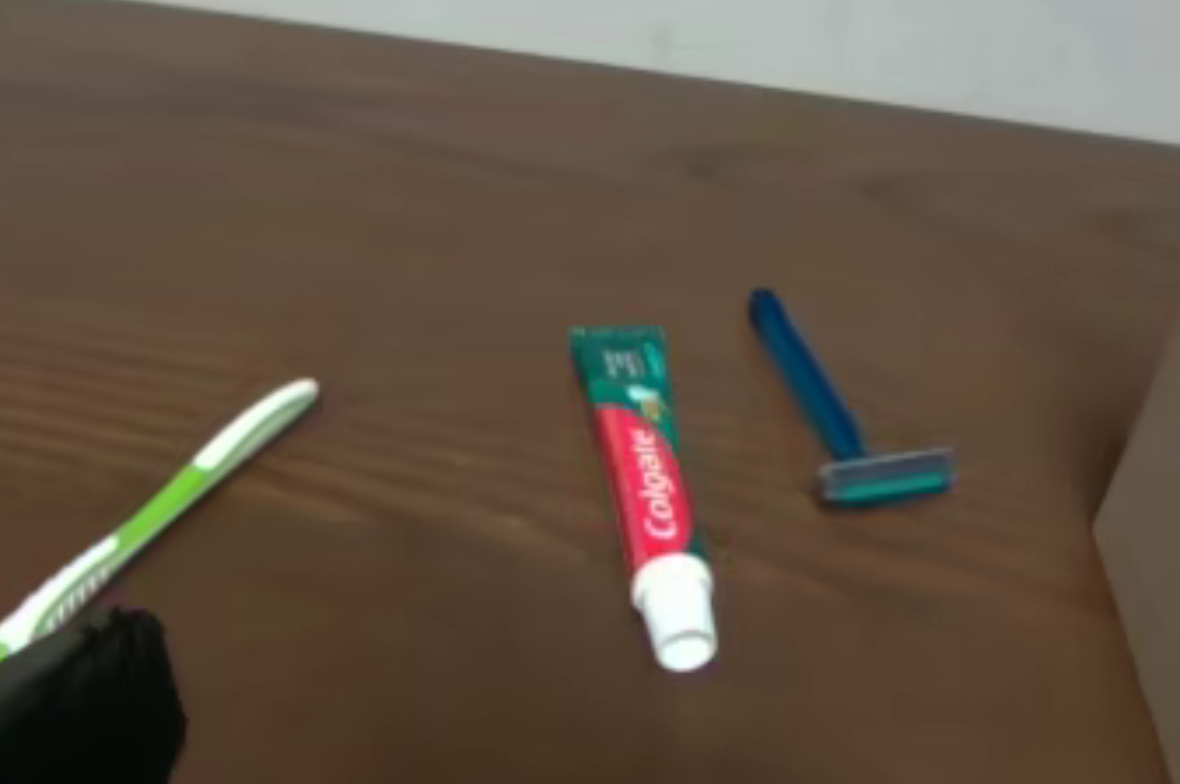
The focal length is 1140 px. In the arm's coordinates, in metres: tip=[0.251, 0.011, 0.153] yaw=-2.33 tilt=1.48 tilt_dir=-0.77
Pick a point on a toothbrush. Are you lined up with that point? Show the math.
Toothbrush: at (246, 428)
Where the gripper would land, going straight down: below the image
Gap right in the image ≈ -0.114 m
Gap up in the image ≈ 0.200 m
Image right, in the arm's axes = (cos(yaw), sin(yaw)) = (cos(-2.33), sin(-2.33)) = (-0.688, -0.725)
Image up, in the arm's axes = (-sin(yaw), cos(yaw)) = (0.725, -0.688)
Move = gap right * image right + gap up * image up = -0.114 * (-0.688, -0.725) + 0.200 * (0.725, -0.688) = (0.223, -0.055) m
Target = tip + move = (0.251, 0.011) + (0.223, -0.055) = (0.474, -0.044) m
Distance to move = sqrt(0.223^2 + (-0.055)^2) = 0.230 m
Lined up (within 0.02 m)? 0.230 >= 0.02, so no
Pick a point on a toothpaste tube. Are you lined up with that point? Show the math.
Toothpaste tube: at (621, 348)
Where the gripper would land, going straight down: below the image
Gap right in the image ≈ -0.005 m
Gap up in the image ≈ 0.256 m
Image right, in the arm's axes = (cos(yaw), sin(yaw)) = (cos(-2.33), sin(-2.33)) = (-0.688, -0.725)
Image up, in the arm's axes = (-sin(yaw), cos(yaw)) = (0.725, -0.688)
Move = gap right * image right + gap up * image up = -0.005 * (-0.688, -0.725) + 0.256 * (0.725, -0.688) = (0.189, -0.173) m
Target = tip + move = (0.251, 0.011) + (0.189, -0.173) = (0.440, -0.162) m
Distance to move = sqrt(0.189^2 + (-0.173)^2) = 0.256 m
Lined up (within 0.02 m)? 0.256 >= 0.02, so no
